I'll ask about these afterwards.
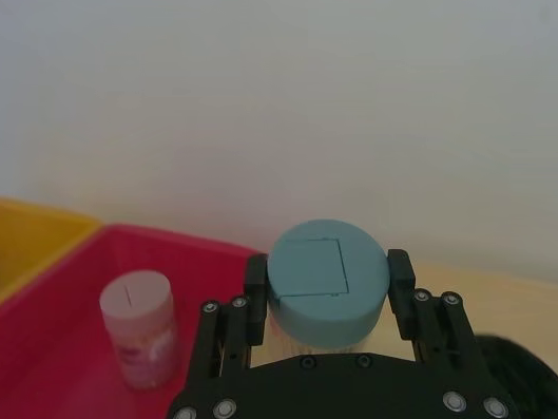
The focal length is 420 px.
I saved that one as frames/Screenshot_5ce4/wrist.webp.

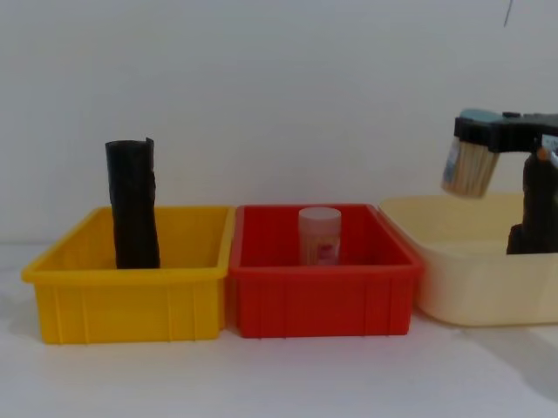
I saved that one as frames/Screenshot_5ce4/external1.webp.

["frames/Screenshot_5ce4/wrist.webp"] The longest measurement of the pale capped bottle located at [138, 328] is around 9.2 cm.
